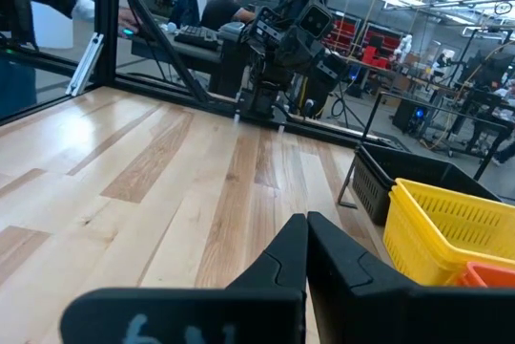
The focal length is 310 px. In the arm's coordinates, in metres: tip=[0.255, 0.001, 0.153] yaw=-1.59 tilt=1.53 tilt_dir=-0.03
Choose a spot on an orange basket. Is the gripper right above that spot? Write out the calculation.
Orange basket: pixel (487, 276)
Where the gripper would land: below the picture
Offset right in the picture ≈ 0.159 m
Offset up in the picture ≈ 0.076 m
Picture right, in the arm's axes = (cos(yaw), sin(yaw)) = (cos(-1.59), sin(-1.59)) = (-0.019, -1.000)
Picture up, in the arm's axes = (-sin(yaw), cos(yaw)) = (1.000, -0.019)
Move = offset right × picture right + offset up × picture up = 0.159 × (-0.019, -1.000) + 0.076 × (1.000, -0.019) = (0.073, -0.160) m
New position = tip + move = (0.255, 0.001) + (0.073, -0.160) = (0.328, -0.159) m
Length of the move = √(0.073² + (-0.160)²) = 0.176 m
Lined up (within 0.02 m)? 0.176 ≥ 0.02, so no
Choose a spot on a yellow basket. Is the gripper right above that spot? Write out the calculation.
Yellow basket: pixel (452, 228)
Where the gripper would land: below the picture
Offset right in the picture ≈ 0.214 m
Offset up in the picture ≈ 0.197 m
Picture right, in the arm's axes = (cos(yaw), sin(yaw)) = (cos(-1.59), sin(-1.59)) = (-0.019, -1.000)
Picture up, in the arm's axes = (-sin(yaw), cos(yaw)) = (1.000, -0.019)
Move = offset right × picture right + offset up × picture up = 0.214 × (-0.019, -1.000) + 0.197 × (1.000, -0.019) = (0.193, -0.218) m
New position = tip + move = (0.255, 0.001) + (0.193, -0.218) = (0.448, -0.217) m
Length of the move = √(0.193² + (-0.218)²) = 0.291 m
Lined up (within 0.02 m)? 0.291 ≥ 0.02, so no
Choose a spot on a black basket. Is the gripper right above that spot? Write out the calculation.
Black basket: pixel (452, 180)
Where the gripper would land: below the picture
Offset right in the picture ≈ 0.266 m
Offset up in the picture ≈ 0.307 m
Picture right, in the arm's axes = (cos(yaw), sin(yaw)) = (cos(-1.59), sin(-1.59)) = (-0.019, -1.000)
Picture up, in the arm's axes = (-sin(yaw), cos(yaw)) = (1.000, -0.019)
Move = offset right × picture right + offset up × picture up = 0.266 × (-0.019, -1.000) + 0.307 × (1.000, -0.019) = (0.302, -0.272) m
New position = tip + move = (0.255, 0.001) + (0.302, -0.272) = (0.557, -0.271) m
Length of the move = √(0.302² + (-0.272)²) = 0.406 m
Lined up (within 0.02 m)? 0.406 ≥ 0.02, so no
